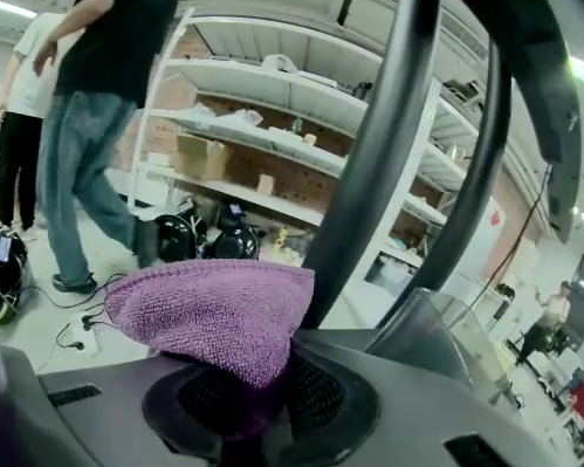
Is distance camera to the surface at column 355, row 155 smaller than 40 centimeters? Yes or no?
Yes
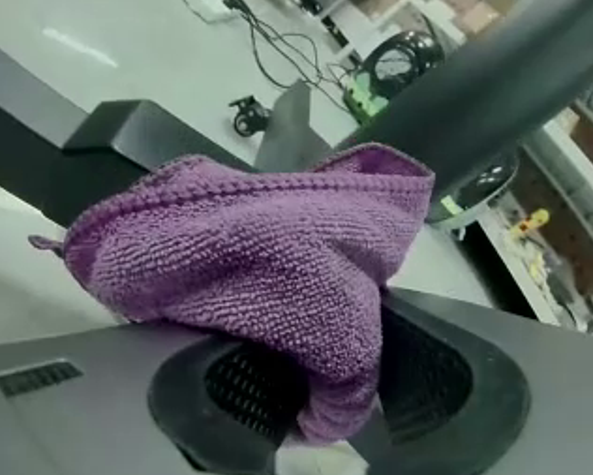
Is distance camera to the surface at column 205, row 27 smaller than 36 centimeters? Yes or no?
No
